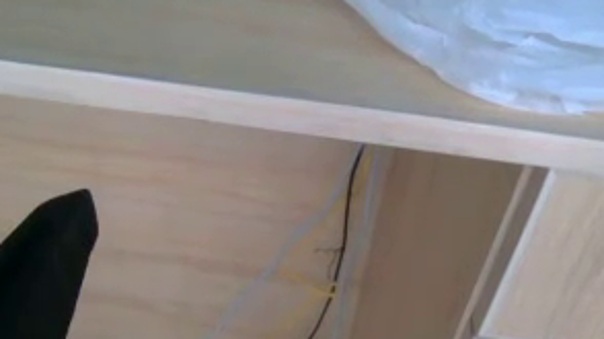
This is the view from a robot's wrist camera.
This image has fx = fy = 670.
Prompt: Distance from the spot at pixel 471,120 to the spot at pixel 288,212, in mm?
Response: I'd say 684 millimetres.

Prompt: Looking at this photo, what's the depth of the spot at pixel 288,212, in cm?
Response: Maybe 95.1 centimetres.

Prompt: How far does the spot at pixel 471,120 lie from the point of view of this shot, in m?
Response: 0.278 metres, roughly.

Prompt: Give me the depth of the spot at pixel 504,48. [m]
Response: The spot at pixel 504,48 sits about 0.295 metres away.

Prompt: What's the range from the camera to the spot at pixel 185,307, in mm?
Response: Depth: 1100 millimetres.

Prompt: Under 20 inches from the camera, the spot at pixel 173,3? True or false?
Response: true

